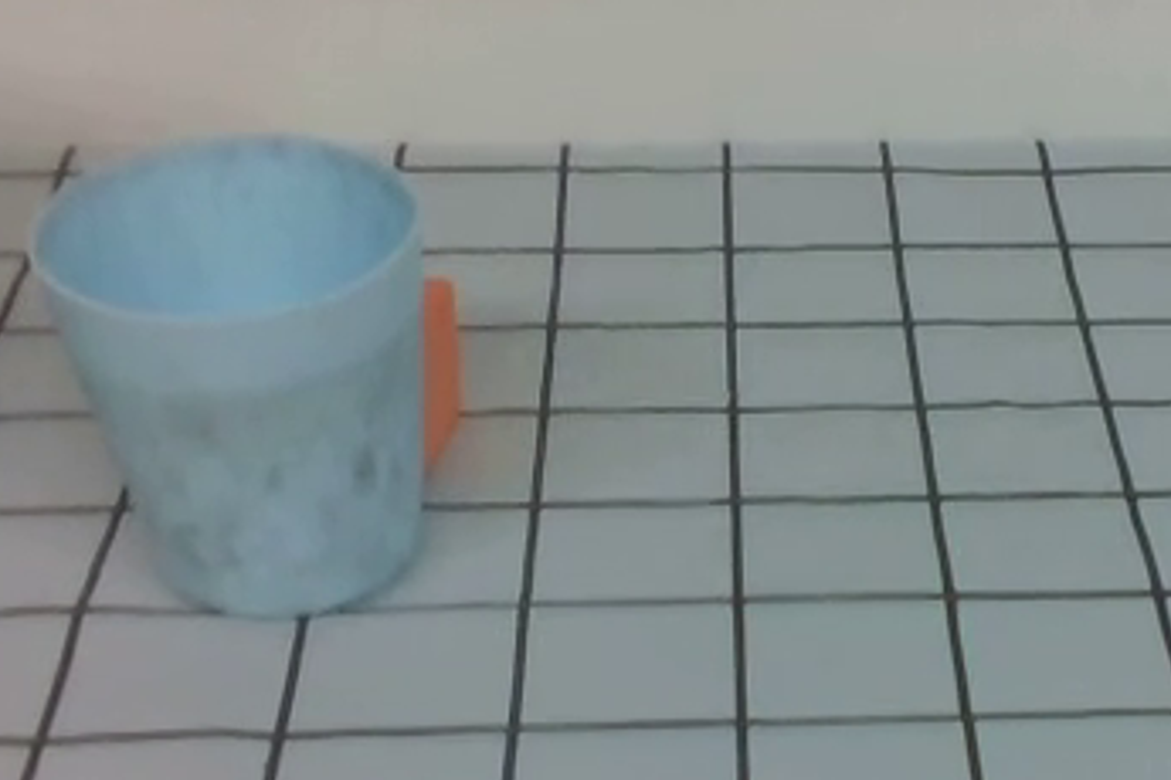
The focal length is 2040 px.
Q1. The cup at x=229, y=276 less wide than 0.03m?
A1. No.

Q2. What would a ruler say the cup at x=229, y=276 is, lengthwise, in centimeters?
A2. 10.2cm.

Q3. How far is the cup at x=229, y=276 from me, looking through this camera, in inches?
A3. 17.8in.

